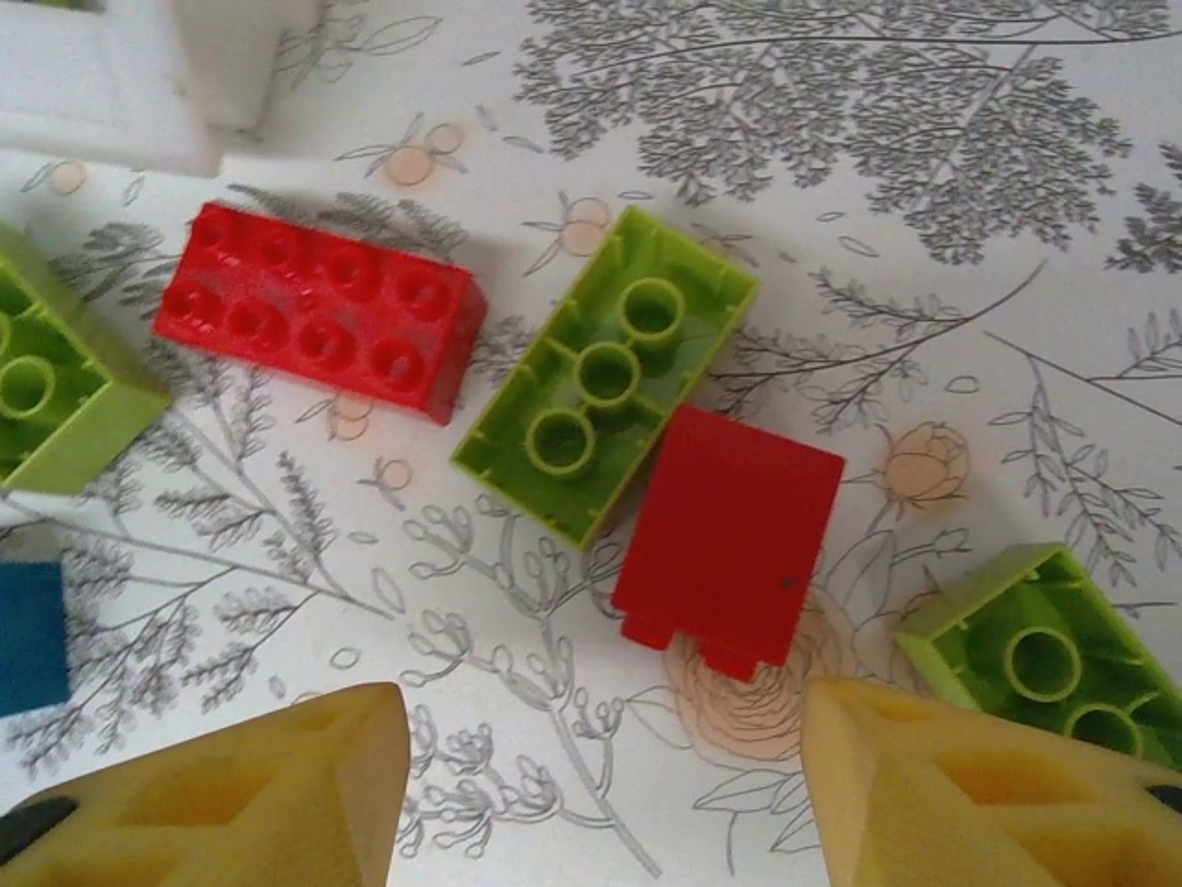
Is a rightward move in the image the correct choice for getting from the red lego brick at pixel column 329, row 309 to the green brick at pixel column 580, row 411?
yes
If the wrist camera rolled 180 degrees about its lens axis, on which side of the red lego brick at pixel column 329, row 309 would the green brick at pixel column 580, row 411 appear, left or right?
left
